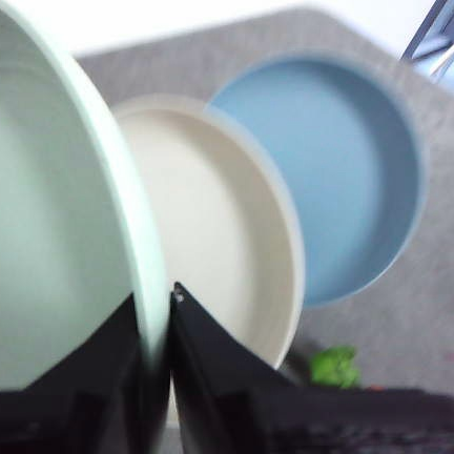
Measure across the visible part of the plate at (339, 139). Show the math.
Physical size ≈ 18.2 cm
Edge pixels: (285, 59), (384, 270)
Size in pixels = sqrt((384 - 285)^2 + (270 - 59)^2) = 233 px
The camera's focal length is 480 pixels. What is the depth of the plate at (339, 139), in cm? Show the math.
Distance = focal length * physical size / size in pixels = 480 * 18.2 / 233 = 37.5 cm
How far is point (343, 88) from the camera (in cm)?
38.0
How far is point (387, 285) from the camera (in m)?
0.472
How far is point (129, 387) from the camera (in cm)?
7.7
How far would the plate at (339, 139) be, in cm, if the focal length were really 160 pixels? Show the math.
Distance = focal length * physical size / size in pixels = 160 * 18.2 / 233 = 12.5 cm
